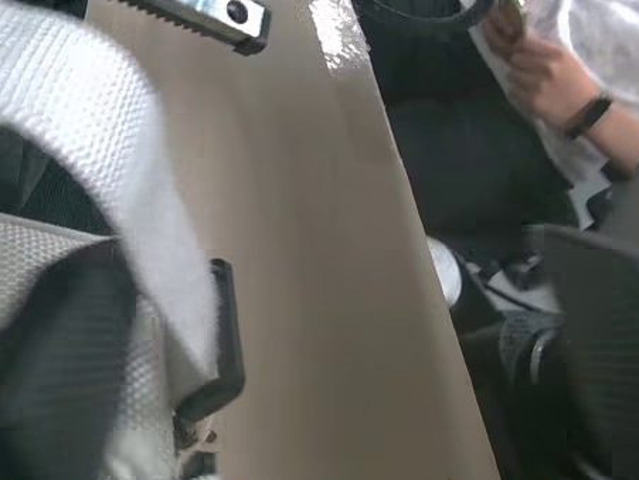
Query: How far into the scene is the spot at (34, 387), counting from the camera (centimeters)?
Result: approx. 6.1 centimeters
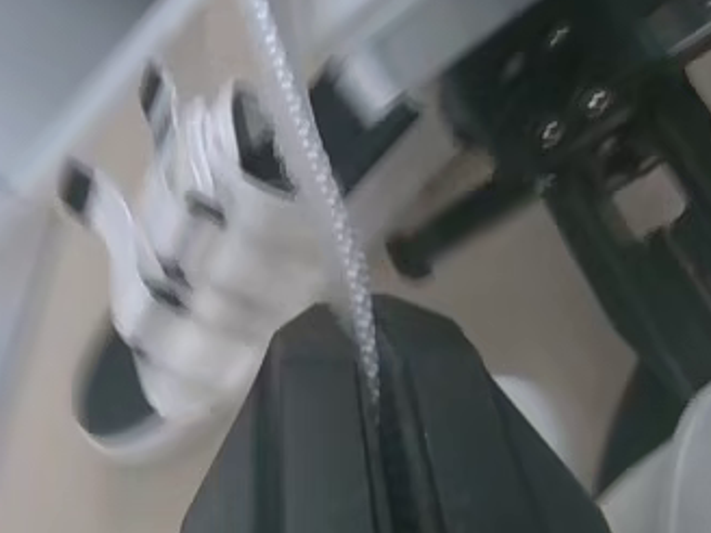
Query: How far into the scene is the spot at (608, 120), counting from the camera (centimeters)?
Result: approx. 17.0 centimeters
